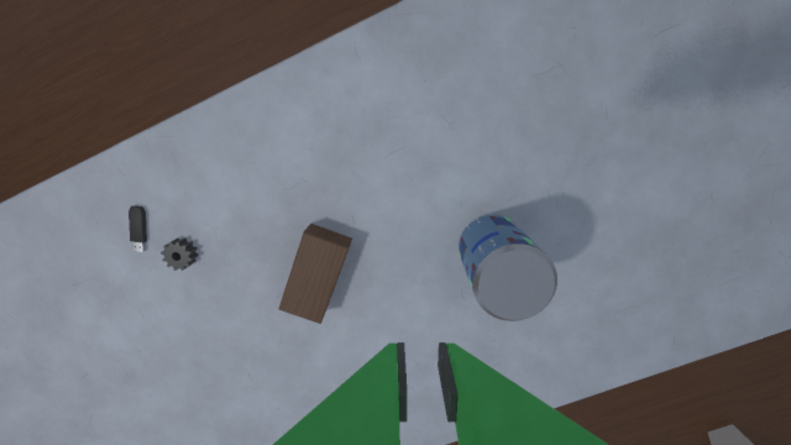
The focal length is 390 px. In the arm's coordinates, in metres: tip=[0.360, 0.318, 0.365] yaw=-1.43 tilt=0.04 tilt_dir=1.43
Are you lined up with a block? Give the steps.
Block: pixel (314, 273)
Going straight down, the gripper lands at: (410, 183)
Error right in the picture ≈ -0.103 m
Error up in the picture ≈ -0.093 m
Picture right, in the arm's axes = (cos(yaw), sin(yaw)) = (cos(-1.43), sin(-1.43)) = (0.140, -0.990)
Picture up, in the arm's axes = (-sin(yaw), cos(yaw)) = (0.990, 0.140)
Move = error right * picture right + error up * picture up = -0.103 * (0.140, -0.990) + (-0.093) * (0.990, 0.140) = (-0.106, 0.089) m
New position = tip + move = (0.360, 0.318) + (-0.106, 0.089) = (0.254, 0.407) m
Length of the move = sqrt((-0.106)^2 + 0.089^2) = 0.138 m
Lined up (within 0.02 m)? 0.138 >= 0.02, so no
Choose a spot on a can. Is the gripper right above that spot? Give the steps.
Can: pixel (506, 268)
Going straight down, the gripper lands at: (410, 183)
Error right in the picture ≈ 0.082 m
Error up in the picture ≈ -0.054 m
Picture right, in the arm's axes = (cos(yaw), sin(yaw)) = (cos(-1.43), sin(-1.43)) = (0.140, -0.990)
Picture up, in the arm's axes = (-sin(yaw), cos(yaw)) = (0.990, 0.140)
Move = error right * picture right + error up * picture up = 0.082 * (0.140, -0.990) + (-0.054) * (0.990, 0.140) = (-0.042, -0.089) m
New position = tip + move = (0.360, 0.318) + (-0.042, -0.089) = (0.318, 0.229) m
Length of the move = sqrt((-0.042)^2 + (-0.089)^2) = 0.098 m
Lined up (within 0.02 m)? 0.098 >= 0.02, so no
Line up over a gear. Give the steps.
Gear: pixel (179, 254)
Going straight down, the gripper lands at: (410, 183)
Error right in the picture ≈ -0.260 m
Error up in the picture ≈ -0.079 m
Picture right, in the arm's axes = (cos(yaw), sin(yaw)) = (cos(-1.43), sin(-1.43)) = (0.140, -0.990)
Picture up, in the arm's axes = (-sin(yaw), cos(yaw)) = (0.990, 0.140)
Move = error right * picture right + error up * picture up = -0.260 * (0.140, -0.990) + (-0.079) * (0.990, 0.140) = (-0.115, 0.246) m
New position = tip + move = (0.360, 0.318) + (-0.115, 0.246) = (0.245, 0.564) m
Length of the move = sqrt((-0.115)^2 + 0.246^2) = 0.272 m
Lined up to begin with (within 0.02 m)? 0.272 >= 0.02, so no
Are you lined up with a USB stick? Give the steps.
USB stick: pixel (137, 228)
Going straight down, the gripper lands at: (410, 183)
Error right in the picture ≈ -0.309 m
Error up in the picture ≈ -0.051 m
Picture right, in the arm's axes = (cos(yaw), sin(yaw)) = (cos(-1.43), sin(-1.43)) = (0.140, -0.990)
Picture up, in the arm's axes = (-sin(yaw), cos(yaw)) = (0.990, 0.140)
Move = error right * picture right + error up * picture up = -0.309 * (0.140, -0.990) + (-0.051) * (0.990, 0.140) = (-0.094, 0.299) m
New position = tip + move = (0.360, 0.318) + (-0.094, 0.299) = (0.266, 0.617) m
Length of the move = sqrt((-0.094)^2 + 0.299^2) = 0.313 m
Lined up (within 0.02 m)? 0.313 >= 0.02, so no
